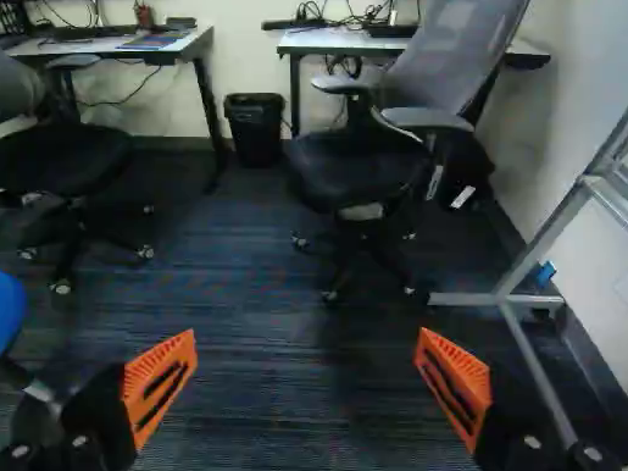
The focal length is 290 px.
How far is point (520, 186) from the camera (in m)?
1.484
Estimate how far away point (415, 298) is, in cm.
129.0
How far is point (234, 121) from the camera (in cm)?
181.1
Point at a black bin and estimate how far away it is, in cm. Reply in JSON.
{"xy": [254, 115], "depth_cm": 178.5}
